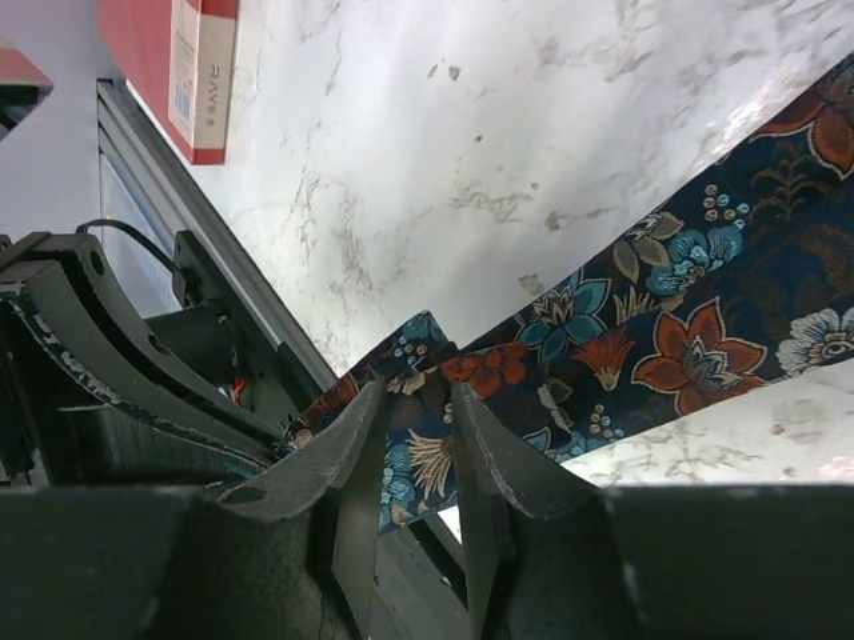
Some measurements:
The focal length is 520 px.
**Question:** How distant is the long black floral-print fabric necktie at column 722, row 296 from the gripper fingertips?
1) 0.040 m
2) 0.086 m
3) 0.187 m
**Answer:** 2

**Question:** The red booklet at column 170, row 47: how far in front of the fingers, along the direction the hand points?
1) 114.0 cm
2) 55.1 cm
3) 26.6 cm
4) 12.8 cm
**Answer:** 3

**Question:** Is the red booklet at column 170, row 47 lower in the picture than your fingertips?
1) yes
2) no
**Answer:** 2

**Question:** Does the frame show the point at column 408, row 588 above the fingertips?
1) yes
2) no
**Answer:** 2

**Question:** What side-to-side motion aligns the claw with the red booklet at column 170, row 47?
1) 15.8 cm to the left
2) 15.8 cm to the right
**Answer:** 1

